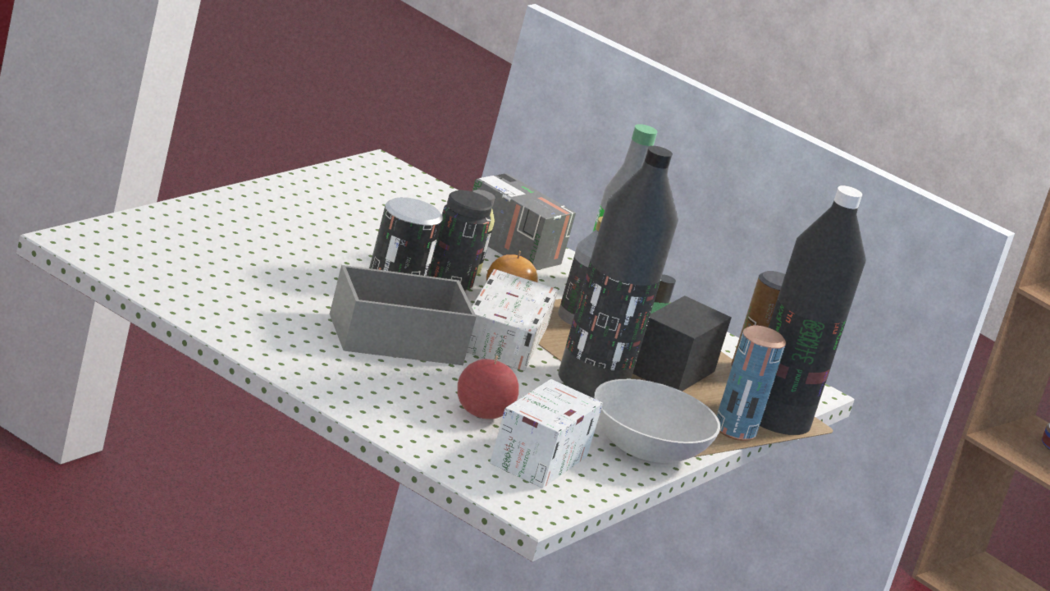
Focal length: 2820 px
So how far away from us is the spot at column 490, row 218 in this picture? 3.58 m
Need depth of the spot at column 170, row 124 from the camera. 4.65 m
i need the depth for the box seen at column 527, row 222 3.71 m
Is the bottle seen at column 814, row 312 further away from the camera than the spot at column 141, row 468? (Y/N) N
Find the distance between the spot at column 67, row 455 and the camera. 4.83 m
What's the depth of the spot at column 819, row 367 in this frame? 3.42 m
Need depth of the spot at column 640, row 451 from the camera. 3.25 m
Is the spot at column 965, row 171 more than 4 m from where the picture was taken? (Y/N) Y
